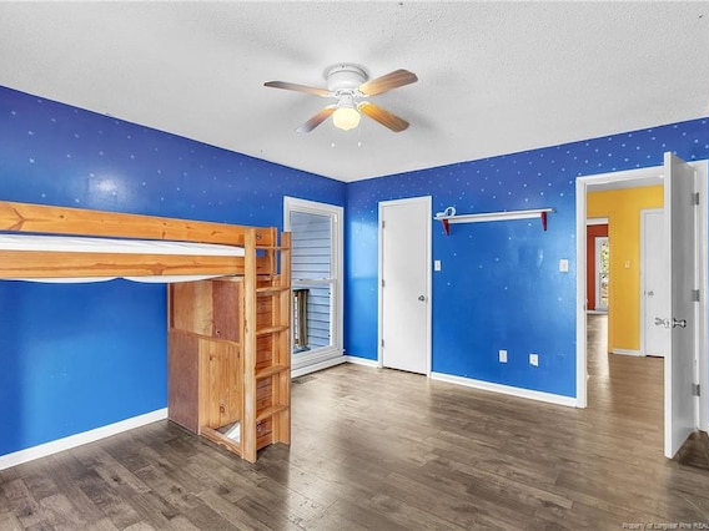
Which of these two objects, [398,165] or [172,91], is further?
[398,165]

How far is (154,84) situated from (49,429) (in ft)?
8.03

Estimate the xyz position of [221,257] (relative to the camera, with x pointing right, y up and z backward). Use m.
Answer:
(-0.86, 0.05, -2.51)

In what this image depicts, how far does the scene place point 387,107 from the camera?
2762mm

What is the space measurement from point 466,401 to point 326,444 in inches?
60.5

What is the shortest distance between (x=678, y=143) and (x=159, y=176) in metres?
4.25

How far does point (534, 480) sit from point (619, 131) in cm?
286

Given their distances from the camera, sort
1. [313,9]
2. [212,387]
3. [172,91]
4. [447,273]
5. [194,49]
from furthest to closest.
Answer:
[447,273] → [212,387] → [172,91] → [194,49] → [313,9]

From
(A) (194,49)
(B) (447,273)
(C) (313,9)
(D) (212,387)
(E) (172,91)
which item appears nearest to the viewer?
(C) (313,9)

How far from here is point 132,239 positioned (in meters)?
2.35

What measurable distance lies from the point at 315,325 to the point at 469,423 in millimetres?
2716

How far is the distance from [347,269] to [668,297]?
3.51 meters

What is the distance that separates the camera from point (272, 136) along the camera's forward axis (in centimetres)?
341

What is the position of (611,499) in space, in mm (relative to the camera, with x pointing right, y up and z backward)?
(1438, -1313, -2148)

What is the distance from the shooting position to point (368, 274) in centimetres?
508

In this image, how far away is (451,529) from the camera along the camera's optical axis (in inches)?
75.8

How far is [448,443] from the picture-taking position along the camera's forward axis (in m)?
2.84

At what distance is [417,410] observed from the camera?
347 cm

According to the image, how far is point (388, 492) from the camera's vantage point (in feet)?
7.34

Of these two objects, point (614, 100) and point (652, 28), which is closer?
point (652, 28)

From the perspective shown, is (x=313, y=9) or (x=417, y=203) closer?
(x=313, y=9)

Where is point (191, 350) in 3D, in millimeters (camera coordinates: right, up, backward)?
(-1309, -688, -3102)

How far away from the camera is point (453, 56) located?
210cm
